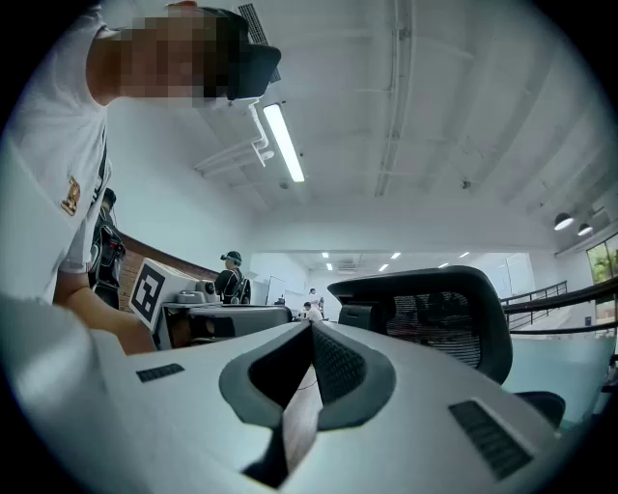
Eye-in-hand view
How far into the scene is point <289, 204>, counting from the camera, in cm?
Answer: It's about 446.1 cm away.
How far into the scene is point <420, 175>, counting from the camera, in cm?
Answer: It's about 288.7 cm away.
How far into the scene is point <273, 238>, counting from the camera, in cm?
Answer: It's about 429.4 cm away.
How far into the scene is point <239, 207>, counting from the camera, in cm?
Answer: It's about 415.4 cm away.
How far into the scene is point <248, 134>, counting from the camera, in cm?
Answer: It's about 255.3 cm away.
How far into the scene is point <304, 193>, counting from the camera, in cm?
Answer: It's about 394.5 cm away.
